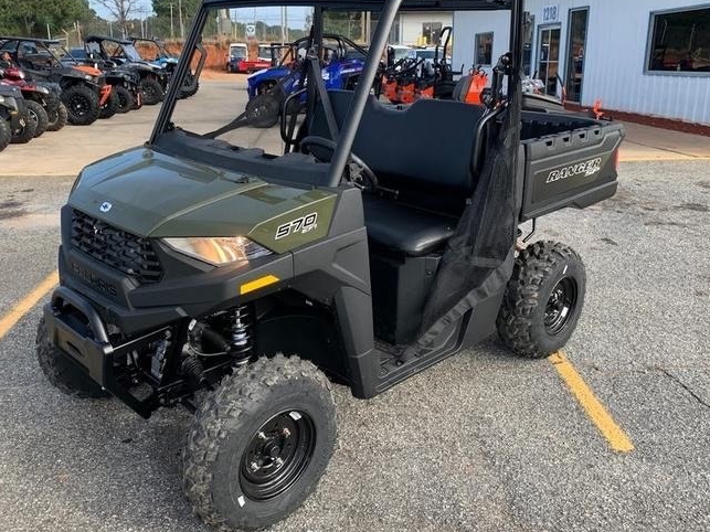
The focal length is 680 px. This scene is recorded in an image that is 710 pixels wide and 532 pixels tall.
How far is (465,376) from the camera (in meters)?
3.60

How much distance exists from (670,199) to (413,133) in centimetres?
519

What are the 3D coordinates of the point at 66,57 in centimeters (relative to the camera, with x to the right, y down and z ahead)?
(-727, -525, 1675)

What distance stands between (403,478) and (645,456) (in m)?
1.06

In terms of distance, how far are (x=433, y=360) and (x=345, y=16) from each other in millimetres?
1589

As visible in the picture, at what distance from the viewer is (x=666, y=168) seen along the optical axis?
9.23 m

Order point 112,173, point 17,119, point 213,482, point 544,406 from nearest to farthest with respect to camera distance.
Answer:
point 213,482 < point 112,173 < point 544,406 < point 17,119

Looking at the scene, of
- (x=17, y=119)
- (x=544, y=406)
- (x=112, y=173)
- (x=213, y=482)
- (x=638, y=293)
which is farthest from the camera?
(x=17, y=119)

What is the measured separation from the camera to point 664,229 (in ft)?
20.9

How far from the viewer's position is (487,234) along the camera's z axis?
9.51 ft

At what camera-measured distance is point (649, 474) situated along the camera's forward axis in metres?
2.83

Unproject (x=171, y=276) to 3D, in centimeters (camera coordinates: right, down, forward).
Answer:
(-61, 3, 222)

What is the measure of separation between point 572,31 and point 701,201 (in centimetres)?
1178

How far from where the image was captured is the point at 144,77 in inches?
727

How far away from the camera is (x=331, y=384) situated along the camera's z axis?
11.0ft

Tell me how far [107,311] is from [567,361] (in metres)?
2.55

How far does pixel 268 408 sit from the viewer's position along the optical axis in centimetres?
233

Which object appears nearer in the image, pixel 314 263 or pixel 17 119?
pixel 314 263

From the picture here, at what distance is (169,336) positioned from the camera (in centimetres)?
253

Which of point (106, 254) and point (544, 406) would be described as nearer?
point (106, 254)

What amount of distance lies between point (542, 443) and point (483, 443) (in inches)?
10.4

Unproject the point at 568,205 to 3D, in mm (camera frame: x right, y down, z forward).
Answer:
(1125, -319, 3603)

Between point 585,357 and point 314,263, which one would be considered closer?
point 314,263
